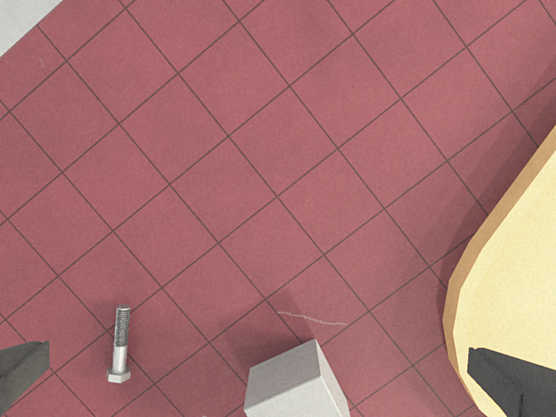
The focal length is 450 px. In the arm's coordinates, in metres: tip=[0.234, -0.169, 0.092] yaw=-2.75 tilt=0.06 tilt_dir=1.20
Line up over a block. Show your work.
Block: pixel (295, 386)
Going straight down, the gripper lands at: (272, 259)
Gap right in the image ≈ 0.010 m
Gap up in the image ≈ -0.041 m
Image right, in the arm's axes = (cos(yaw), sin(yaw)) = (cos(-2.75), sin(-2.75)) = (-0.924, -0.382)
Image up, in the arm's axes = (-sin(yaw), cos(yaw)) = (0.382, -0.924)
Move = gap right × image right + gap up × image up = 0.010 × (-0.924, -0.382) + (-0.041) × (0.382, -0.924) = (-0.025, 0.034) m
New position = tip + move = (0.234, -0.169) + (-0.025, 0.034) = (0.209, -0.135) m
Length of the move = √((-0.025)² + 0.034²) = 0.042 m
Lined up before the move (within 0.02 m)? 0.042 ≥ 0.02, so no
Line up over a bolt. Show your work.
Bolt: pixel (120, 347)
Going straight down, the gripper lands at: (272, 259)
Gap right in the image ≈ -0.066 m
Gap up in the image ≈ -0.040 m
Image right, in the arm's axes = (cos(yaw), sin(yaw)) = (cos(-2.75), sin(-2.75)) = (-0.924, -0.382)
Image up, in the arm's axes = (-sin(yaw), cos(yaw)) = (0.382, -0.924)
Move = gap right × image right + gap up × image up = -0.066 × (-0.924, -0.382) + (-0.040) × (0.382, -0.924) = (0.046, 0.062) m
New position = tip + move = (0.234, -0.169) + (0.046, 0.062) = (0.280, -0.107) m
Length of the move = √(0.046² + 0.062²) = 0.077 m
Lined up before the move (within 0.02 m)? 0.077 ≥ 0.02, so no
